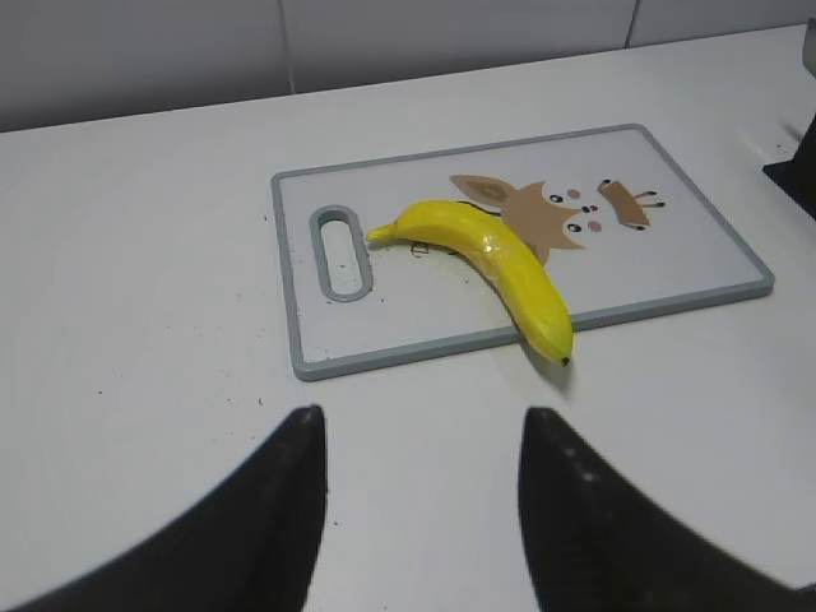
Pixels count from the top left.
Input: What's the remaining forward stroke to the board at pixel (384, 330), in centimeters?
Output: Around 30.7 centimeters forward.
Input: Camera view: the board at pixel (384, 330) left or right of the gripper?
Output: Left, that's it.
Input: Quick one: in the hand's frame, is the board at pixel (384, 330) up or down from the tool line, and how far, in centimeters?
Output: Move 11.6 centimeters down.
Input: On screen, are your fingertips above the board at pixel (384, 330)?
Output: No.
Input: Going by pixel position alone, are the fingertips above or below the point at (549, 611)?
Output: The fingertips appear above the point at (549, 611) in the image.
